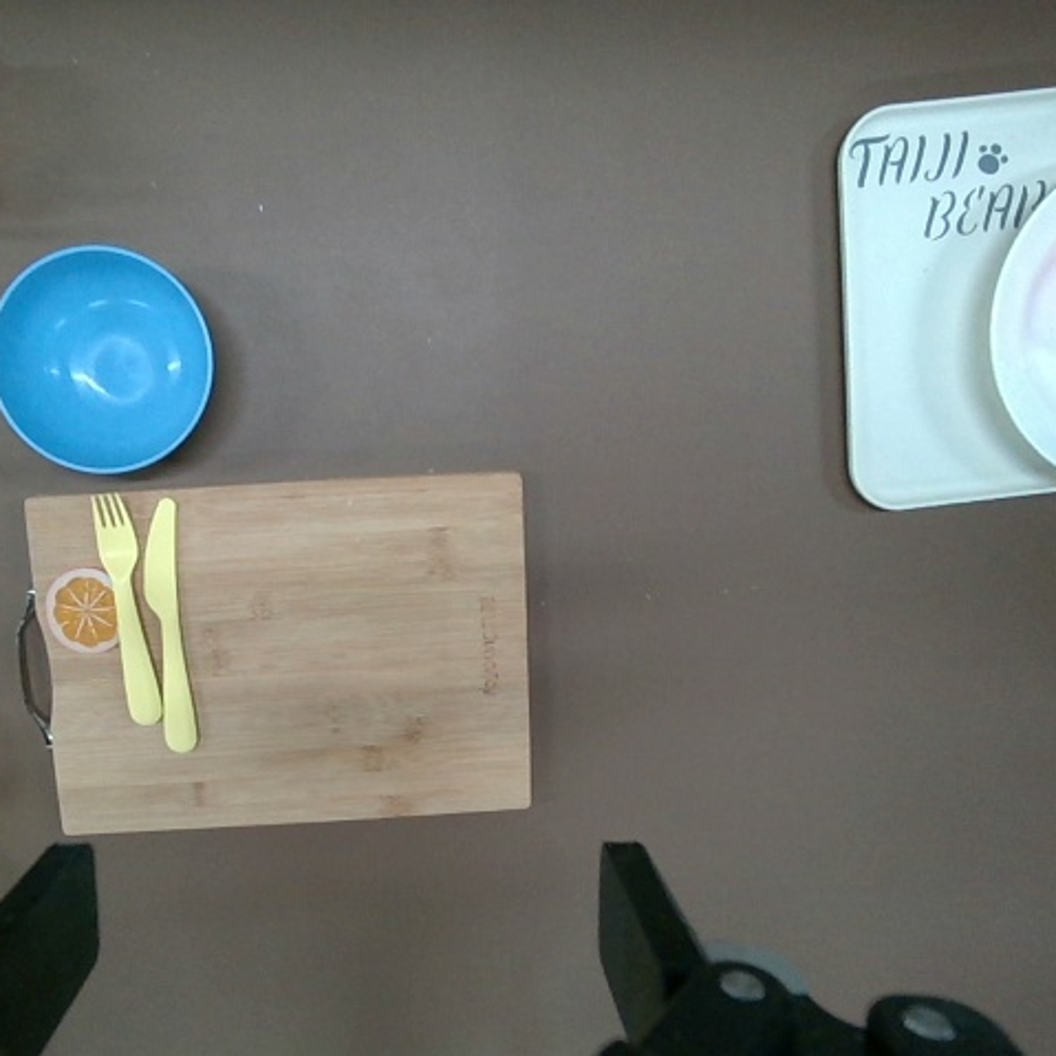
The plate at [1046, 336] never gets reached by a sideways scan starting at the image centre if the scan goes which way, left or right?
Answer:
left
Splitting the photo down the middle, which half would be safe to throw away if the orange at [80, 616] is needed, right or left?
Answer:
right
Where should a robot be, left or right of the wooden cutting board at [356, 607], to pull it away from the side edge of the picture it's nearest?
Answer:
right
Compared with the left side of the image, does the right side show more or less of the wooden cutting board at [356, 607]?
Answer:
less
